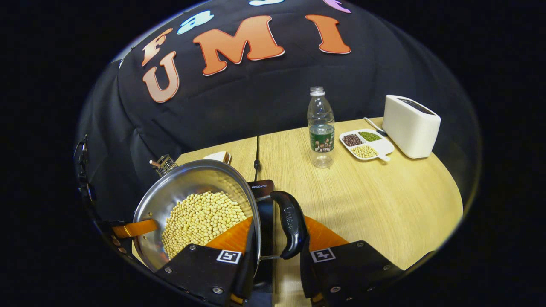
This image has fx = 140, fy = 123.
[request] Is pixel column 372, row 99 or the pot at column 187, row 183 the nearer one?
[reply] The pot at column 187, row 183 sits closer.
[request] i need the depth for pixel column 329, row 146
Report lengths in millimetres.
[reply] Depth: 295 millimetres.
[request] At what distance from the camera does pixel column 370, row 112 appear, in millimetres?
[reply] 551 millimetres or so.
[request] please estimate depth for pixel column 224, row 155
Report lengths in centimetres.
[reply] About 44.1 centimetres.
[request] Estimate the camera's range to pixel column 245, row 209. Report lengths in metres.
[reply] Estimated at 0.161 metres.
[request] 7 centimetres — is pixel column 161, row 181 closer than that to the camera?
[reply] no
